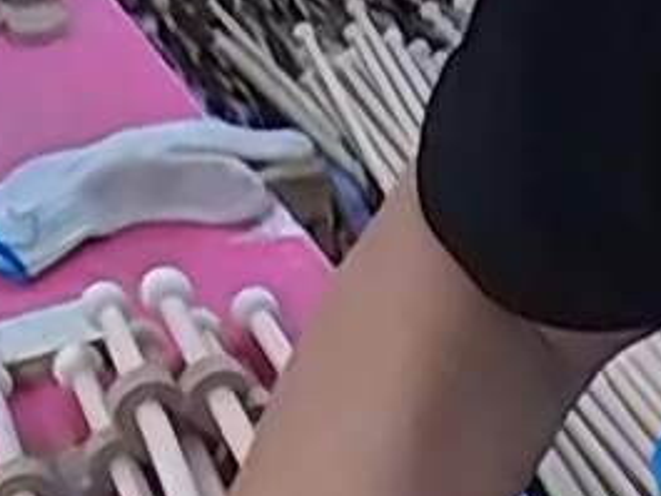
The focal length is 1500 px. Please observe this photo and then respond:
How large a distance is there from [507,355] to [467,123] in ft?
0.237

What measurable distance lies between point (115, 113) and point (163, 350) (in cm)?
43.6

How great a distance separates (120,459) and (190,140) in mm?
215

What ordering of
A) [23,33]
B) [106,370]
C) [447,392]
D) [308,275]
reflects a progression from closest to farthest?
[447,392] → [106,370] → [308,275] → [23,33]

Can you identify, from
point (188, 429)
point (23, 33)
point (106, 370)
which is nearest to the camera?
point (188, 429)

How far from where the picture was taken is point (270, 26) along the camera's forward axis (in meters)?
1.769

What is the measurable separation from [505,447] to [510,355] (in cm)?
2.7

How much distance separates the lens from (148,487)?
21.31 inches

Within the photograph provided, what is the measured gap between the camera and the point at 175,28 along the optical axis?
1.734m

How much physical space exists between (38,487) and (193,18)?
1269mm

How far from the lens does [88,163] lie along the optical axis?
2.312 ft

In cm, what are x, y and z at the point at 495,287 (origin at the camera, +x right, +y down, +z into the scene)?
(4.2, 1.0, 38.5)

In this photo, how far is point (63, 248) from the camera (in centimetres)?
68.4

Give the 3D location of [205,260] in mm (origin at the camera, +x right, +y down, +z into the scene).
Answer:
(-57, 6, 684)

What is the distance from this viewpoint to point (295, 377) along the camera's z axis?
430 mm

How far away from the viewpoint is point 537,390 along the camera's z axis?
1.425ft

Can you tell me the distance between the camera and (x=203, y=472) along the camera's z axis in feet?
1.849

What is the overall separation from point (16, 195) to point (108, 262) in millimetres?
54

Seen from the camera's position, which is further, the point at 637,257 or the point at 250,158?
the point at 250,158

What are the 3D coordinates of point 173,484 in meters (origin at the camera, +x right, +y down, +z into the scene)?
(-0.058, 0.087, 0.552)

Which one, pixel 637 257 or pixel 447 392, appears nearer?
pixel 637 257

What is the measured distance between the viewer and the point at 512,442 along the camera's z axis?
428mm

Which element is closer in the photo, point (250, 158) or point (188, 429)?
point (188, 429)
